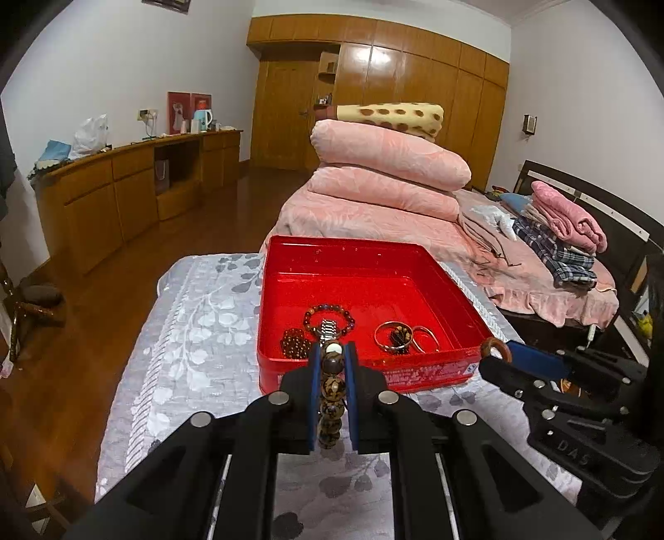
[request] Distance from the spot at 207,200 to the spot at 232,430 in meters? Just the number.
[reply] 2.379
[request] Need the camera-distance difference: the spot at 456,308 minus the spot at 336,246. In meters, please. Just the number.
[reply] -0.075
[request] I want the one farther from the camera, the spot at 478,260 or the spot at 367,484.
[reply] spot at 478,260
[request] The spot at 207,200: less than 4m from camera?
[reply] yes
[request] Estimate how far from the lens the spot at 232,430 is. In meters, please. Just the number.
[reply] 0.067
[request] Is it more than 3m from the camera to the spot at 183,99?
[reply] no
